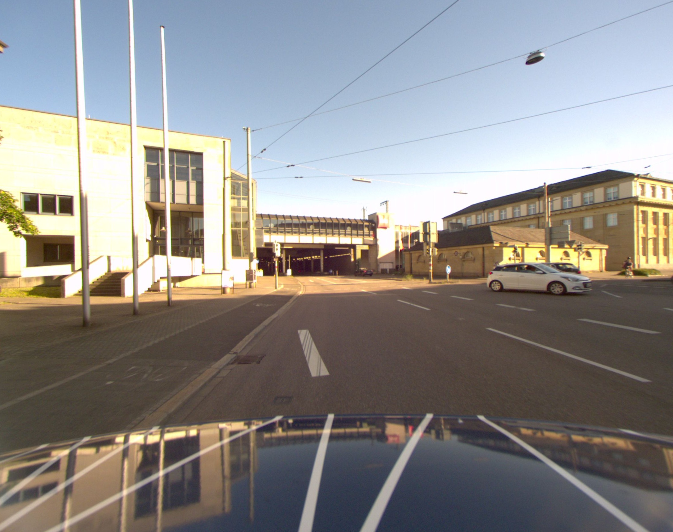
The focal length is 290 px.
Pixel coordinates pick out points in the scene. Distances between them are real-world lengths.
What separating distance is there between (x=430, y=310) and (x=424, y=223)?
15.8 metres

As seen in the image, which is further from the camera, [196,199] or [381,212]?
[381,212]

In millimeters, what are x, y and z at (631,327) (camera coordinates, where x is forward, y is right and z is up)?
(6971, 6902, -1433)

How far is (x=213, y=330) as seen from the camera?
748 cm

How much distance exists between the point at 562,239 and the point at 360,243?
29532mm

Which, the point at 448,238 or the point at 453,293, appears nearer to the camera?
the point at 453,293

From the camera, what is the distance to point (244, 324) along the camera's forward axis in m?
8.20

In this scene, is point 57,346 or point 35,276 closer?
point 57,346

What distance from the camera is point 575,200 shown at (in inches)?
1874

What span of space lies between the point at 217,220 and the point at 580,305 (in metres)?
21.7

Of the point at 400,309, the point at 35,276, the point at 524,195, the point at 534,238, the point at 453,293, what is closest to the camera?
the point at 400,309

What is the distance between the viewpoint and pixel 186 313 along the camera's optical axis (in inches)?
386

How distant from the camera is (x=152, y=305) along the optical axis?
11941 millimetres

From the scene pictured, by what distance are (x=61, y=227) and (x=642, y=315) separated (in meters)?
28.4

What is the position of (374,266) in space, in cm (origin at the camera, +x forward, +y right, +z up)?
(5493, 702, -13)

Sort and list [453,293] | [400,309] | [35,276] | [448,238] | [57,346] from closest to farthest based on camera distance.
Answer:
[57,346]
[400,309]
[453,293]
[35,276]
[448,238]

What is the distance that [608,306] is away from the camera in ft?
32.9

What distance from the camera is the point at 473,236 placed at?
115 feet

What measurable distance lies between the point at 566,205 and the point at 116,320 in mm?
61481

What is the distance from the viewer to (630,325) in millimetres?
7174

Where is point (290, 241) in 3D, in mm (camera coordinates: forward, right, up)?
(47655, -7653, 4033)

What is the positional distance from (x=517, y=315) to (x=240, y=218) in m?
26.3

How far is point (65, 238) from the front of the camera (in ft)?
65.1
